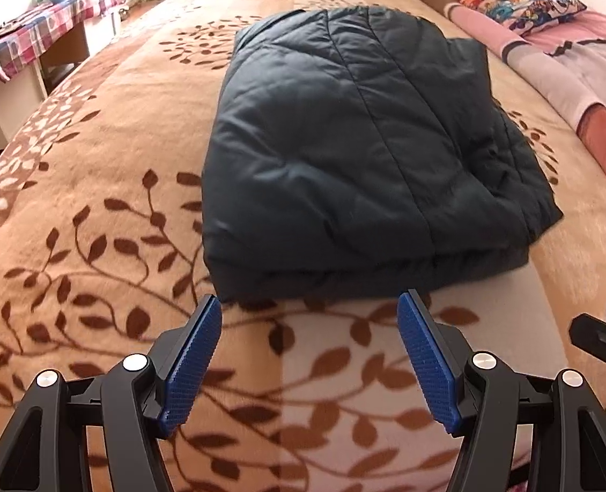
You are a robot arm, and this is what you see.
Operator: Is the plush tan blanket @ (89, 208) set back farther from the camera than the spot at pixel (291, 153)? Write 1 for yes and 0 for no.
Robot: 1
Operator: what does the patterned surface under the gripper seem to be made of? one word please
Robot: fabric
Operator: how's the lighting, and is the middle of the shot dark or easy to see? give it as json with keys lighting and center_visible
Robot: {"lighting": "bright enough", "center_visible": true}
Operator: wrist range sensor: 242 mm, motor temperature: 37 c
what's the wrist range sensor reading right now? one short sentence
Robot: the wrist range sensor reads 242 mm.
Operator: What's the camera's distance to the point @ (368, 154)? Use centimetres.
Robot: The camera is 18.7 centimeters from the point @ (368, 154).
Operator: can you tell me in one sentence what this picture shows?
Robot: a folded dark quilted item sits on a tan blanket with a brown leaf pattern, with a two-fingered gripper reaching in from the bottom.
